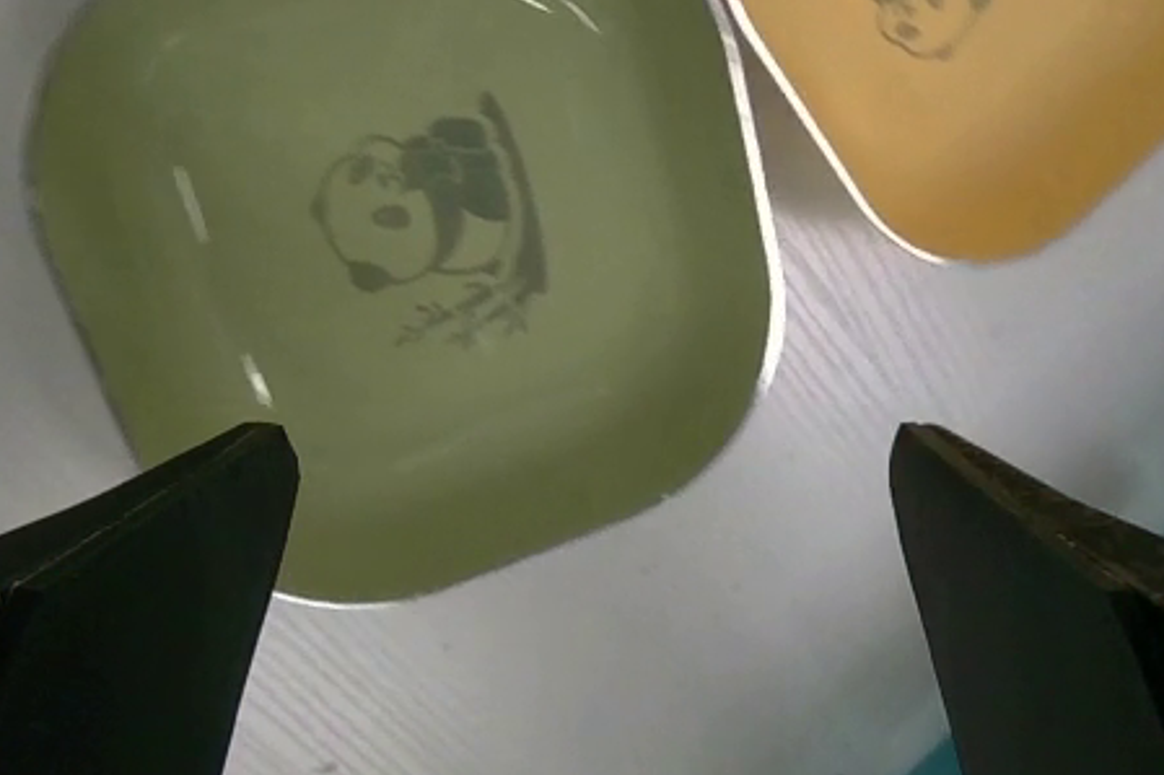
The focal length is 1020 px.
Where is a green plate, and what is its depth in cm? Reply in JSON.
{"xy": [397, 185], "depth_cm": 23.3}
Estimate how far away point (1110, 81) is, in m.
0.278
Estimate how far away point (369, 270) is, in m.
0.236
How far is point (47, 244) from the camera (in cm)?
18.6
